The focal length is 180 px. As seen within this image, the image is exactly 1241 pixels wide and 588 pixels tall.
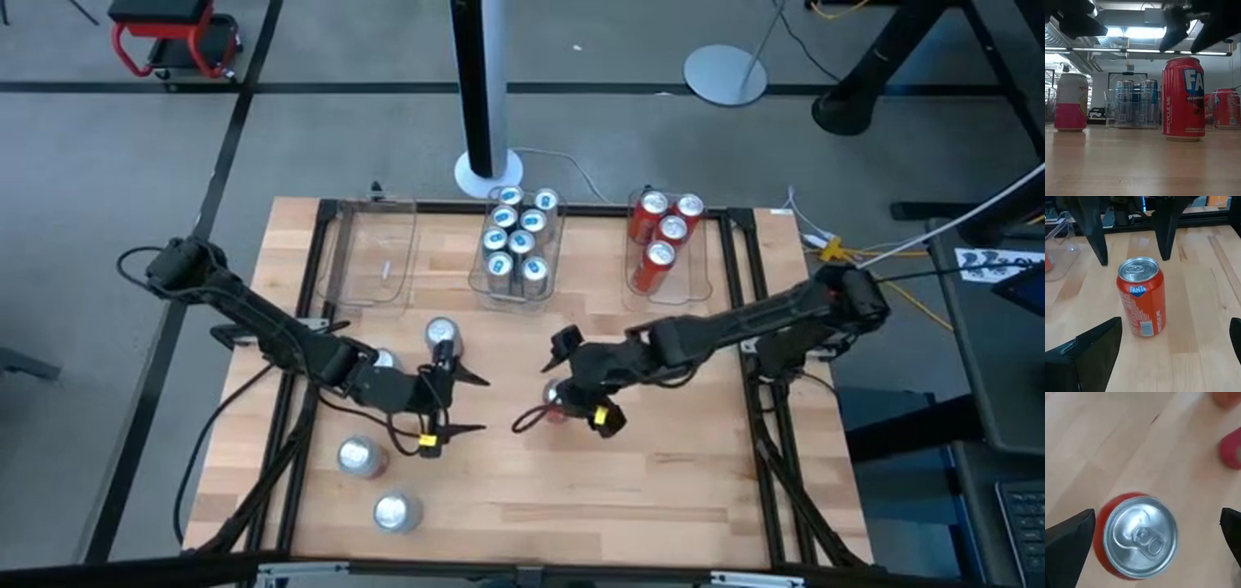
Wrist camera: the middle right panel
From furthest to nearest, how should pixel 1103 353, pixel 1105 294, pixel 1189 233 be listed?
pixel 1189 233
pixel 1105 294
pixel 1103 353

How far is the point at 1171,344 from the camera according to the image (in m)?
0.284

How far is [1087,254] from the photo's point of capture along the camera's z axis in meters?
0.520

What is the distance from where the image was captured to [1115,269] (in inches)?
17.78

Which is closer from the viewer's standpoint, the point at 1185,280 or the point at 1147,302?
the point at 1147,302

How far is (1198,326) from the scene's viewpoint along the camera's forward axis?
0.302m

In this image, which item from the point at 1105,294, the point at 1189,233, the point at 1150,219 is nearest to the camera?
the point at 1105,294

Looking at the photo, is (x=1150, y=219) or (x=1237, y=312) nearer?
(x=1237, y=312)

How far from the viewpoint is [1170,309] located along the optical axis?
0.338 metres

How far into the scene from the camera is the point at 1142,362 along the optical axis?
0.886ft

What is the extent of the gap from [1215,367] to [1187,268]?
0.792 ft

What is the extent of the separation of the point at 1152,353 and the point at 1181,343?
0.050 m

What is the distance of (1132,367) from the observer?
26.7 centimetres

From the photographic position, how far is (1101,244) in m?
0.183

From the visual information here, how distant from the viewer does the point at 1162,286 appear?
9.33 inches

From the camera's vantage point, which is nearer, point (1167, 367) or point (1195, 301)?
point (1167, 367)

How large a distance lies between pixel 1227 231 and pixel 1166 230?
0.397m

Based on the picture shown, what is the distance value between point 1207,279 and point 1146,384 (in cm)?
25.6

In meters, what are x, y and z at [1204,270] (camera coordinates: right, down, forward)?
(0.146, -0.056, 0.411)

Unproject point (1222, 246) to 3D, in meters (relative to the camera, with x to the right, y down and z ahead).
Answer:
(0.220, -0.132, 0.475)

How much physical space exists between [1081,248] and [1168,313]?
0.363 m

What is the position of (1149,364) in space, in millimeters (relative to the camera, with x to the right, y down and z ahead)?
(11, 107, 266)

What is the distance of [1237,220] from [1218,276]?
0.912ft
